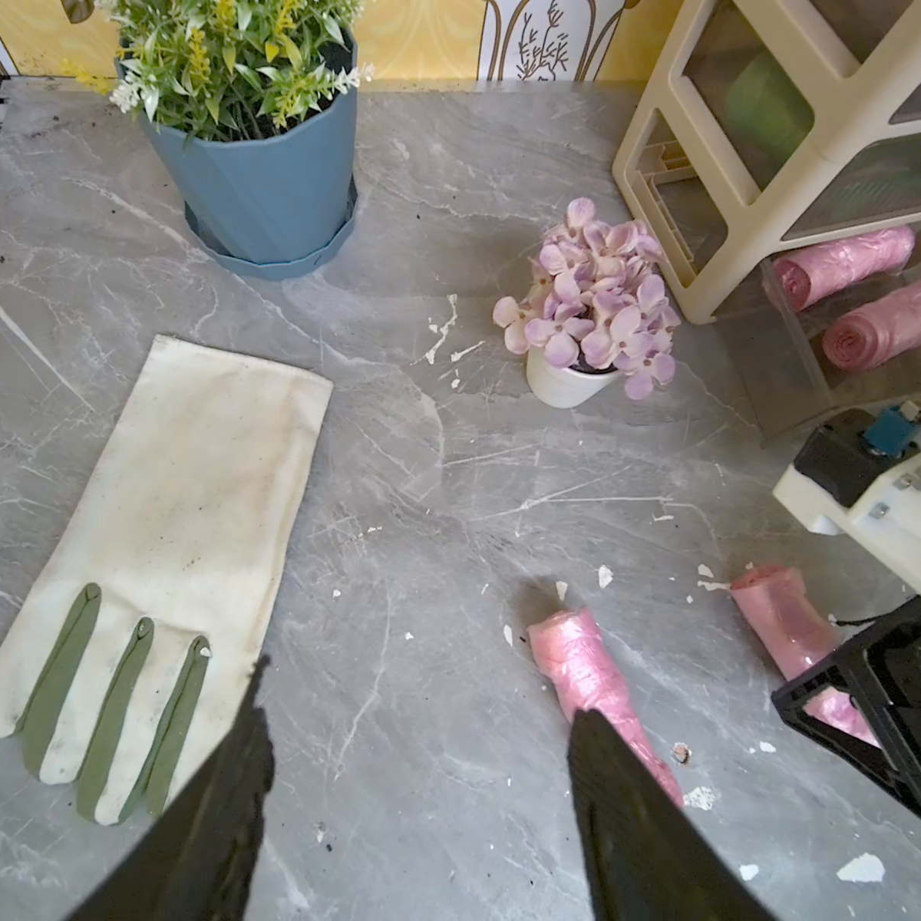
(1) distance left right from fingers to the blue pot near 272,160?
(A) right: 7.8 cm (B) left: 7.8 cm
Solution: B
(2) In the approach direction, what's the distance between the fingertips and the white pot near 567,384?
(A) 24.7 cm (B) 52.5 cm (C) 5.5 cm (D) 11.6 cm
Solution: A
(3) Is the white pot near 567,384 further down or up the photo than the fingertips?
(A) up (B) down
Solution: A
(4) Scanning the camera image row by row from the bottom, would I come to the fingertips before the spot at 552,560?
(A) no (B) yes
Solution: B
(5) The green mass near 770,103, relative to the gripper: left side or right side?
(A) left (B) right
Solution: B
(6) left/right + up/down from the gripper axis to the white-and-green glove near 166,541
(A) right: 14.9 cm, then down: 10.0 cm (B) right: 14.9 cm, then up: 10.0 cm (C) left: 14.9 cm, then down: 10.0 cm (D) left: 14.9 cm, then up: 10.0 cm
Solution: C
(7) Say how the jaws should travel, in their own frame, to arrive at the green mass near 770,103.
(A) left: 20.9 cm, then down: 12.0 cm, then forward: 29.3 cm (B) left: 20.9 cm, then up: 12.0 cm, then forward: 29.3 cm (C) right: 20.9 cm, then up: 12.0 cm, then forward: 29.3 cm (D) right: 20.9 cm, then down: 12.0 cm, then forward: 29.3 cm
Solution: C
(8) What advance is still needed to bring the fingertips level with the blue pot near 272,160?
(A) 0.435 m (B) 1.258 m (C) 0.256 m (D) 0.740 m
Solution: C
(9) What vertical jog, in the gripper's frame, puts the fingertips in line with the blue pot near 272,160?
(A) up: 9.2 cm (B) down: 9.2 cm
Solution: A
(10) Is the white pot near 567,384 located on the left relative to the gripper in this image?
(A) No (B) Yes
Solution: A
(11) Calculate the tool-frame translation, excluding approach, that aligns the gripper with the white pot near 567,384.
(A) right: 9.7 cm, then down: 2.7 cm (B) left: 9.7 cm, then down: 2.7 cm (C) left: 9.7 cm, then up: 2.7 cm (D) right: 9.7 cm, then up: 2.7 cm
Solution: A
